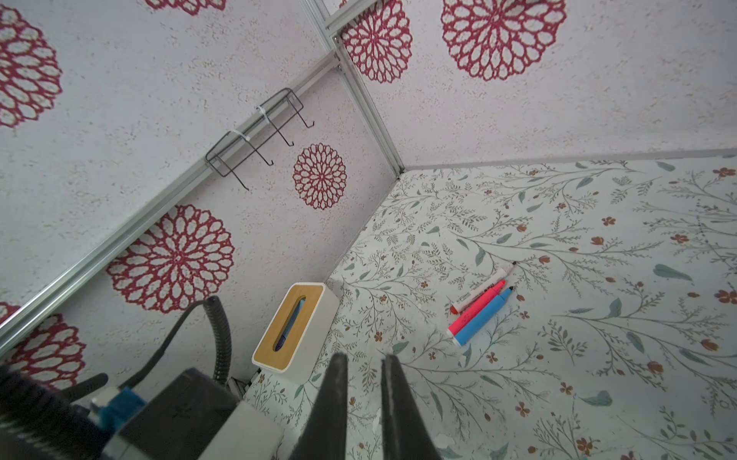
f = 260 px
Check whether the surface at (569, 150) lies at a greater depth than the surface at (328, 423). Yes
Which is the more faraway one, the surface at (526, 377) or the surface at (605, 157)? The surface at (605, 157)
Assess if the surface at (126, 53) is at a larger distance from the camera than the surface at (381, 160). No
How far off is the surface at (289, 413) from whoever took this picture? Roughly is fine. About 19 inches
